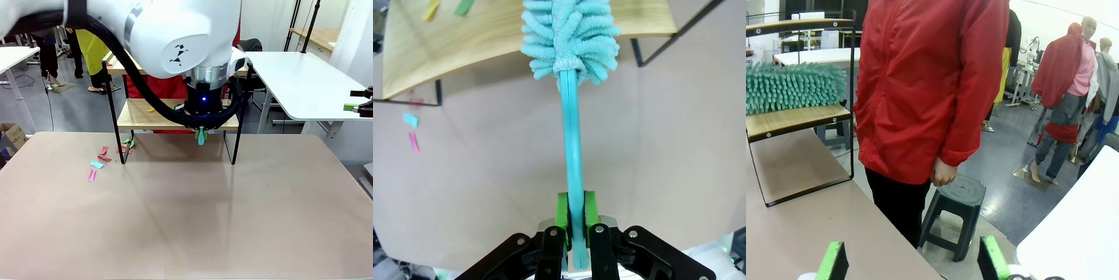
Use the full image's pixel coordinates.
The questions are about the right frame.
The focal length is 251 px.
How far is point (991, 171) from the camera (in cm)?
225.7
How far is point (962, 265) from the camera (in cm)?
136.4
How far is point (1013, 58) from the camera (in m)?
2.552
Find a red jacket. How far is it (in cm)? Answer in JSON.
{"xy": [930, 89], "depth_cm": 55.7}
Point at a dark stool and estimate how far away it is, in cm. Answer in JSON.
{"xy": [955, 207], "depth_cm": 126.2}
